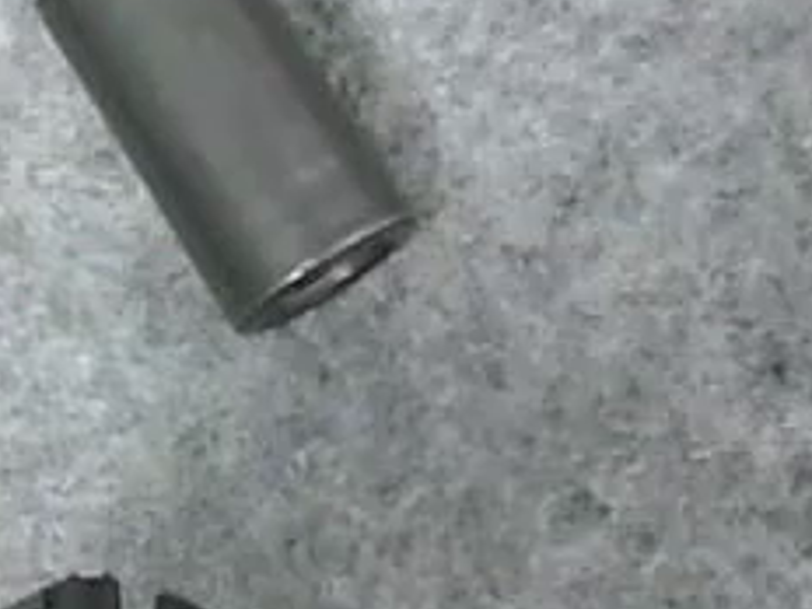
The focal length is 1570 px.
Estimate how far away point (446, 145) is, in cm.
14.2
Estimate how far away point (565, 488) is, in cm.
13.8
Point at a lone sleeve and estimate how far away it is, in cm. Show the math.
Location: (225, 110)
Edges: (133, 162), (308, 53)
Span in the image = √((308 - 133)² + (162 - 53)²) = 206 px
True span ≈ 1.7 cm
Distance from the camera = focal length × true span / span in the image = 1570 × 1.7 / 206 = 13.0 cm
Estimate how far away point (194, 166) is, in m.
0.13
